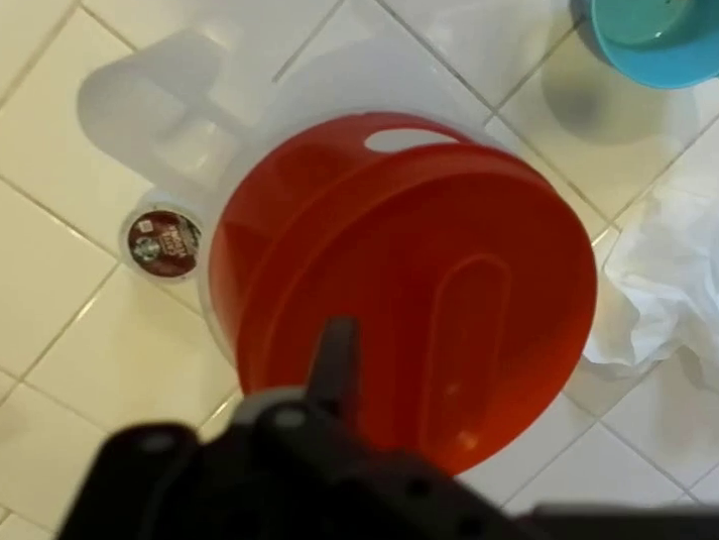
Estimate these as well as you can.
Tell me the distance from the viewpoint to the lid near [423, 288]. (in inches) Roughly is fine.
About 8 in

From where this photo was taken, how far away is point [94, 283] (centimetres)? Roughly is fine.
About 48 cm

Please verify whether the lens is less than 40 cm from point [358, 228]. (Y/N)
Y

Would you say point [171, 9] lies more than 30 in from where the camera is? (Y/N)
N

